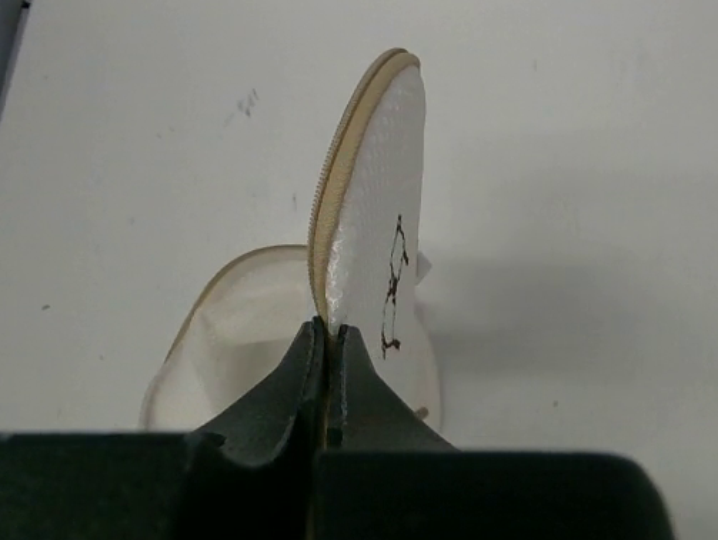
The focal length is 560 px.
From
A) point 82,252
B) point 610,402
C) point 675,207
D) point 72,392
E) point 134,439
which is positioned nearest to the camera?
point 134,439

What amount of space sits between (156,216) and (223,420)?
42.5 cm

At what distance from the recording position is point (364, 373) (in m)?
0.11

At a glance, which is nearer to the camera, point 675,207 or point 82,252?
point 675,207

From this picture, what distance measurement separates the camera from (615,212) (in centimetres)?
41.4

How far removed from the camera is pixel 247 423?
8.3 cm

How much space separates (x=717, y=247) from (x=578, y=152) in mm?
120

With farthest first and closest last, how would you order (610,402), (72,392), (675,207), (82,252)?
(82,252), (72,392), (675,207), (610,402)

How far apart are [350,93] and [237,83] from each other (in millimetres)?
105

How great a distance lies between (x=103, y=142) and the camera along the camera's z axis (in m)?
0.51

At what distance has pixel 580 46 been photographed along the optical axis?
456 mm

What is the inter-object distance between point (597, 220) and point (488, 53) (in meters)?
0.17

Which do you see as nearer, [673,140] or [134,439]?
[134,439]

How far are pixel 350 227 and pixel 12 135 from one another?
0.52m

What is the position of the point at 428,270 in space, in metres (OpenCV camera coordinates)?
(0.052, 0.001, 0.421)

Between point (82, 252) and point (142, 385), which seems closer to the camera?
point (142, 385)

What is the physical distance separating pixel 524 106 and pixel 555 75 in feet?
0.13

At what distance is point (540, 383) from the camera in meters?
0.39

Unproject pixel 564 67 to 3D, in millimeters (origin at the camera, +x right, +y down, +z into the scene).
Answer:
(168, -165, 453)

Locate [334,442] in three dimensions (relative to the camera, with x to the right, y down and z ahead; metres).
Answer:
(-0.003, 0.024, 0.077)

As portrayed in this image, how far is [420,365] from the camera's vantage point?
40.2 cm

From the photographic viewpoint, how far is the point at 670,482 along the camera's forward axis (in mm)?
359

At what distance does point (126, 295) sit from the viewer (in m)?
0.46
